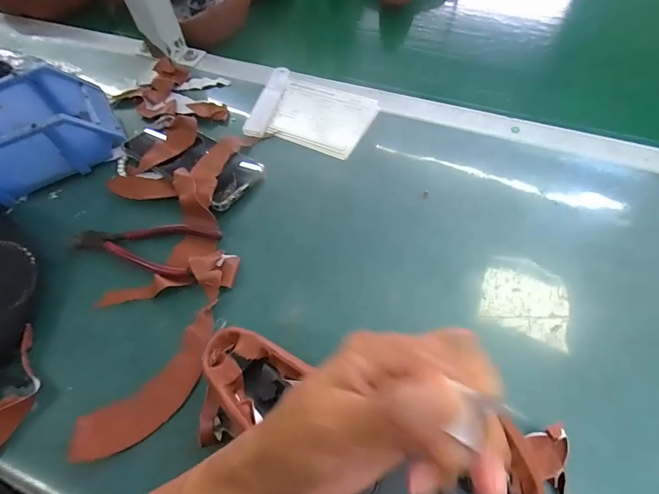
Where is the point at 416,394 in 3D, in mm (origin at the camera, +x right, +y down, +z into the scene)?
(31, 53, 131)

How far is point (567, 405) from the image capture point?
41.9 centimetres

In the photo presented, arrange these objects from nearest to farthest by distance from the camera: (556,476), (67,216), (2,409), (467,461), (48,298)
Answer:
(467,461), (556,476), (2,409), (48,298), (67,216)

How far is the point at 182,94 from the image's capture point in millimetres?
528

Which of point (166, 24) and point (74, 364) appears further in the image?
point (166, 24)

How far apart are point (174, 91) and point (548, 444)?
592mm

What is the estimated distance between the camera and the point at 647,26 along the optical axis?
683 millimetres

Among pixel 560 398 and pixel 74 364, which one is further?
pixel 560 398

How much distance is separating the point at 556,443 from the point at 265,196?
1.119 feet

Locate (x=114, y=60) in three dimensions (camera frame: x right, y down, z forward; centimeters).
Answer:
(-36.3, -31.4, 61.8)

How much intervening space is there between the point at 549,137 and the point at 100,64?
2.289 ft

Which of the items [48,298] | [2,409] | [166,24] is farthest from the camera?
[166,24]

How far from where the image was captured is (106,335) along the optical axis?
0.338 metres

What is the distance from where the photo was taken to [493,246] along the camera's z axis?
385mm

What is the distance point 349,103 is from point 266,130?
0.118 m

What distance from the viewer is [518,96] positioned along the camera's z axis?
0.762m

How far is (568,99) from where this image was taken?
0.814 meters

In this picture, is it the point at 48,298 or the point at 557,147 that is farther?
the point at 557,147

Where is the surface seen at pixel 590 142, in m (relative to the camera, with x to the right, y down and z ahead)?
(0.300, -0.120, 0.422)

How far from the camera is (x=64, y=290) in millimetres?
366

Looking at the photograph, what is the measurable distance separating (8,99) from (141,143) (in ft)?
0.547

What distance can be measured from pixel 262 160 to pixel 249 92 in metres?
0.151

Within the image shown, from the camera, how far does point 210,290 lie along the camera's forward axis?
354 millimetres
